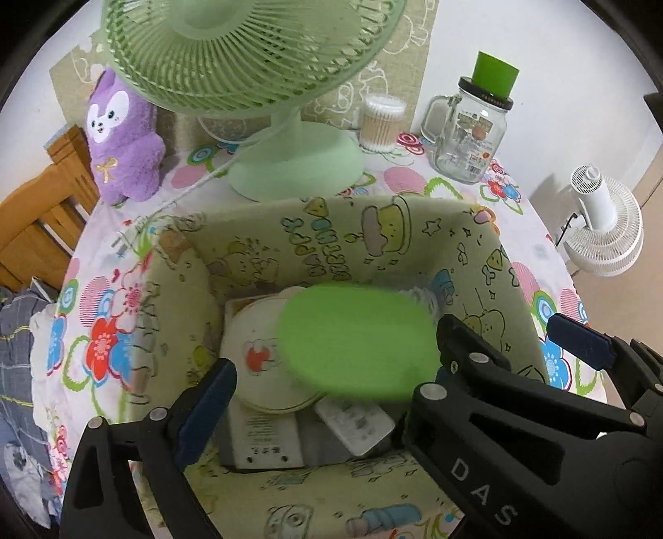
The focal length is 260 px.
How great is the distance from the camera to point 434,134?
0.967 ft

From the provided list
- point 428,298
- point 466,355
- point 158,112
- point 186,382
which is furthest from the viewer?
point 158,112

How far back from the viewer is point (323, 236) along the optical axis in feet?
0.478

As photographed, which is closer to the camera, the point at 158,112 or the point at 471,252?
the point at 471,252

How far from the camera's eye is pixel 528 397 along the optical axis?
0.050 metres

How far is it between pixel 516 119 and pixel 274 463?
24.72 inches

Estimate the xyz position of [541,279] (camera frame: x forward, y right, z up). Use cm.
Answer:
(23.3, 25.0, 1.2)

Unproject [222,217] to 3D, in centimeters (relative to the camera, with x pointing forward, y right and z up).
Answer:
(12.4, -6.0, 3.9)

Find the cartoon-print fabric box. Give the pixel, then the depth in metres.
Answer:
(372,232), 0.147 metres

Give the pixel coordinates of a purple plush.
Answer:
[119,136]

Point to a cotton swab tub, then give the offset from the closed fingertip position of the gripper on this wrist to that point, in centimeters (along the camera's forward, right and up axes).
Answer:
(379, 122), offset (14.3, 5.8, 25.0)

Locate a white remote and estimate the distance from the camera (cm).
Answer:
[356,422], 11.8 cm

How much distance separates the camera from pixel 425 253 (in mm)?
168

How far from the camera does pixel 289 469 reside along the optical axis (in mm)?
125

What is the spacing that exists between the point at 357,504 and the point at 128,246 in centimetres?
32.7

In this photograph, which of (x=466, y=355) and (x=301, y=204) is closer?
(x=466, y=355)

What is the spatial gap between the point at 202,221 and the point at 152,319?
0.192 ft

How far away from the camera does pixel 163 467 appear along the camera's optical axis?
0.148ft

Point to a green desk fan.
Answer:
(256, 61)

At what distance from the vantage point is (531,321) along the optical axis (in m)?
0.102

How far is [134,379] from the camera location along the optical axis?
0.260ft

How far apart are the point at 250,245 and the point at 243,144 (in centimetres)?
22.6
